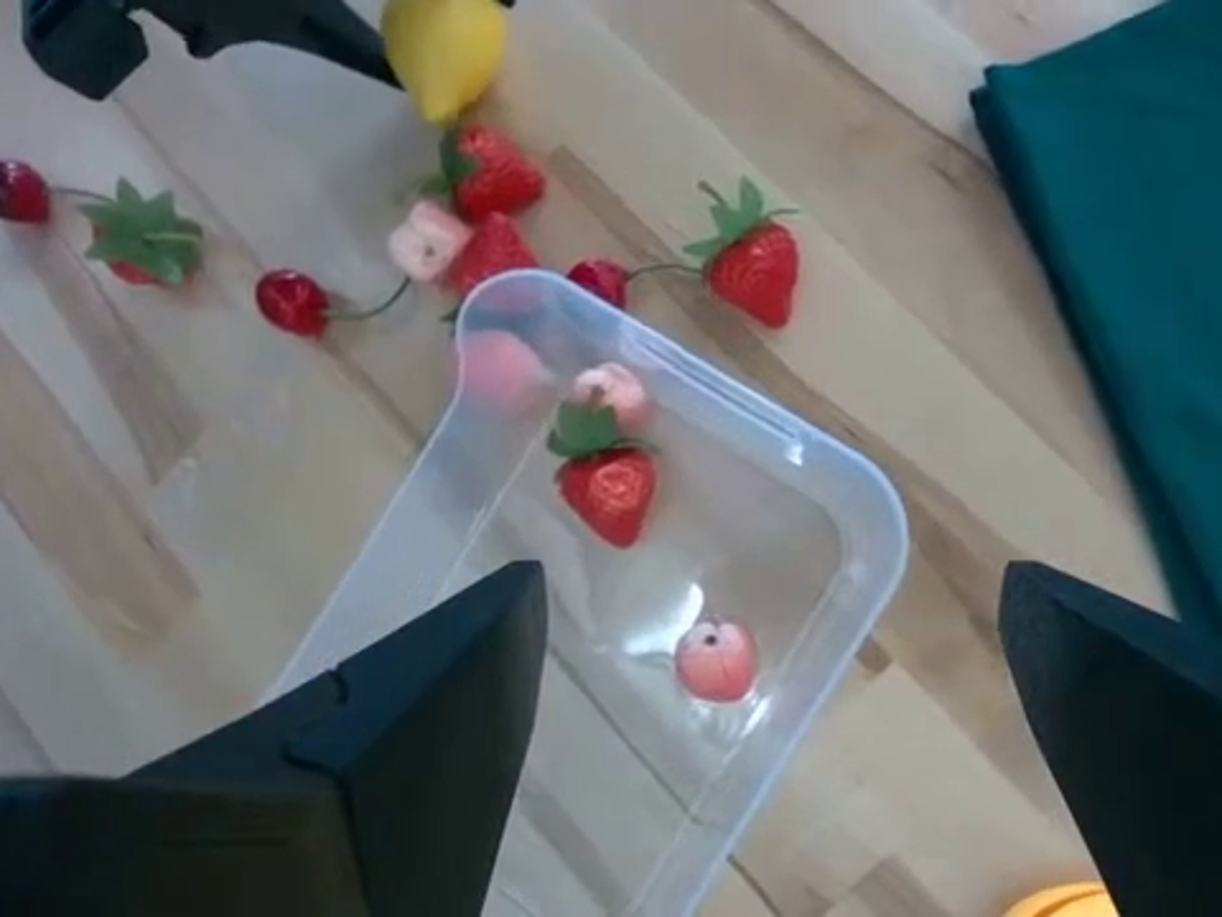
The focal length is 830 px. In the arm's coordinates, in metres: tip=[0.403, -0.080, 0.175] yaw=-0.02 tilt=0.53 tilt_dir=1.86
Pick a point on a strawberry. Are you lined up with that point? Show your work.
Strawberry: pixel (609, 485)
Going straight down, the gripper lands at: (842, 585)
Gap right in the image ≈ -0.077 m
Gap up in the image ≈ 0.032 m
Image right, in the arm's axes = (cos(yaw), sin(yaw)) = (cos(-0.02), sin(-0.02)) = (1.000, -0.020)
Image up, in the arm's axes = (-sin(yaw), cos(yaw)) = (0.020, 1.000)
Move = gap right · image right + gap up · image up = -0.077 · (1.000, -0.020) + 0.032 · (0.020, 1.000) = (-0.076, 0.034) m
New position = tip + move = (0.403, -0.080) + (-0.076, 0.034) = (0.327, -0.046) m
Distance to move = √((-0.076)² + 0.034²) = 0.083 m
Lined up (within 0.02 m)? 0.083 ≥ 0.02, so no
